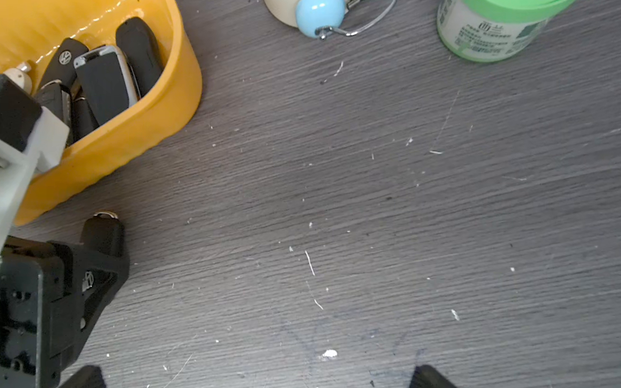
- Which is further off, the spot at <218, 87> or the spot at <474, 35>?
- the spot at <218, 87>
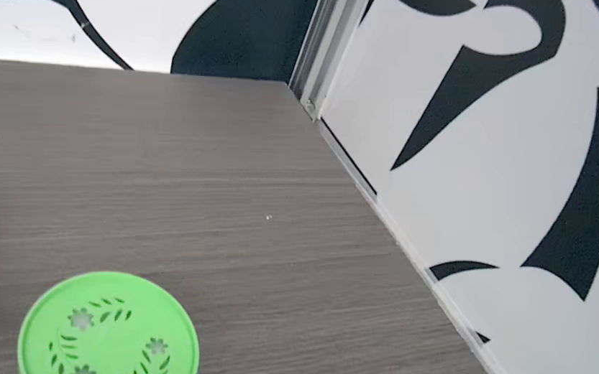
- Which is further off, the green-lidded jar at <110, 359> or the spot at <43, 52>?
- the spot at <43, 52>
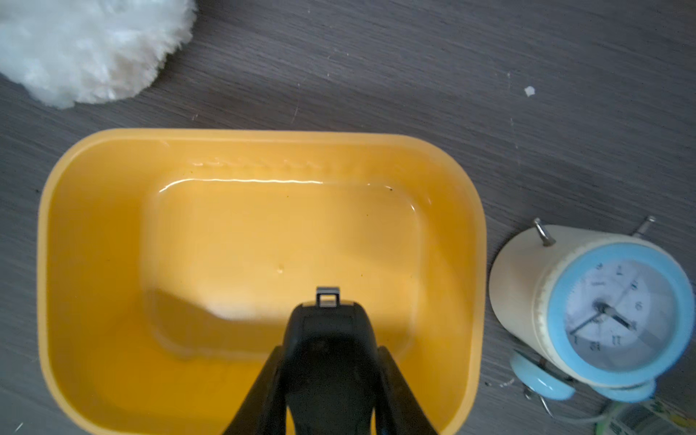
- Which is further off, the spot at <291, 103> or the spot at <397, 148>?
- the spot at <291, 103>
